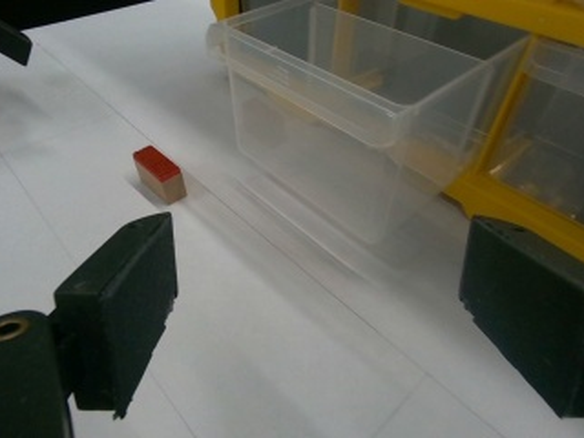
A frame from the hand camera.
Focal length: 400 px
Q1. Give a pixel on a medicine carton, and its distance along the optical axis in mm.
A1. not visible

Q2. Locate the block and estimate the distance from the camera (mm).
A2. (159, 174), 241 millimeters

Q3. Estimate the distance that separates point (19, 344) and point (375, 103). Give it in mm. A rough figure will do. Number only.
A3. 129

